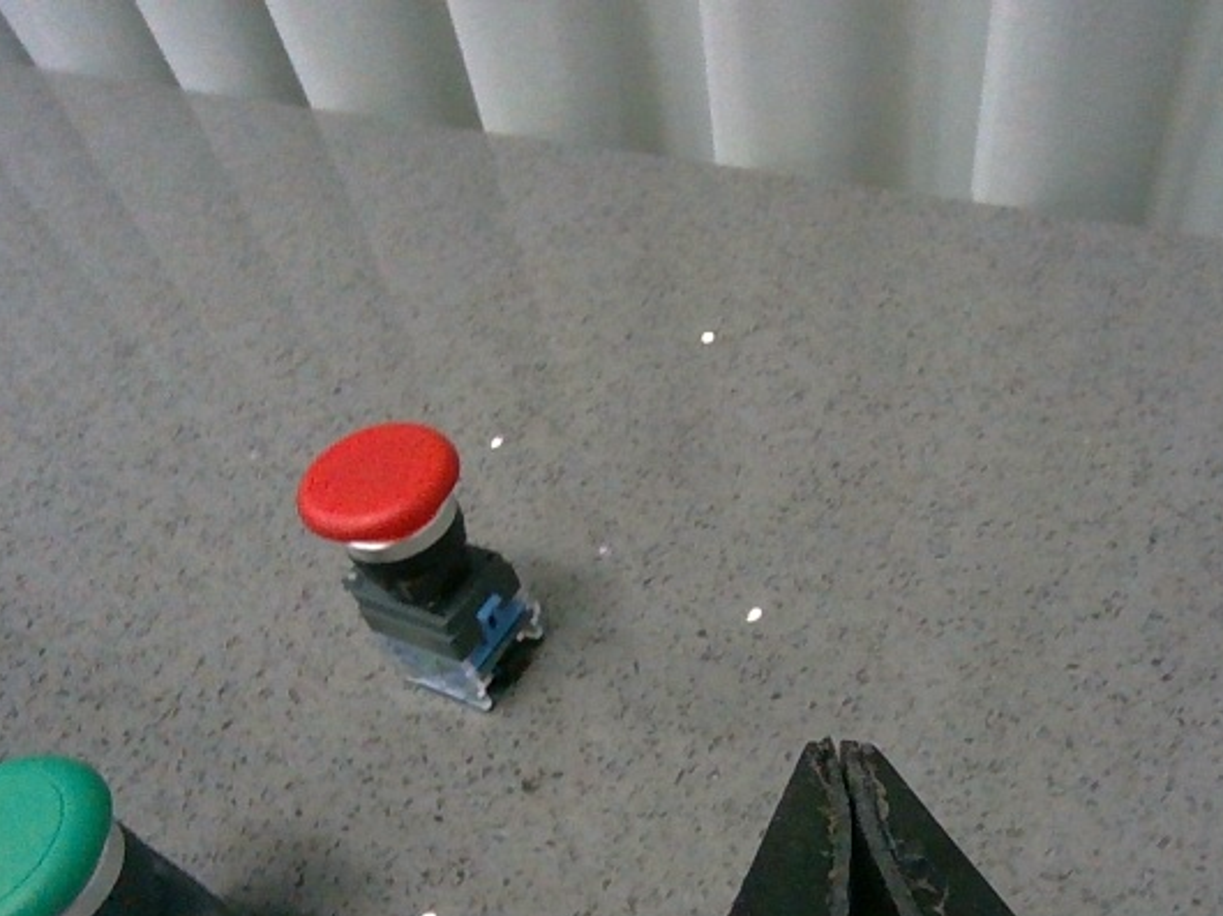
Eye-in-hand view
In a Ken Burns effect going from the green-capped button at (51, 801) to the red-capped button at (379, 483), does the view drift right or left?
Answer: Right
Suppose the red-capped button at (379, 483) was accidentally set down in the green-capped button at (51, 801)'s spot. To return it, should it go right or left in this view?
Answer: Right
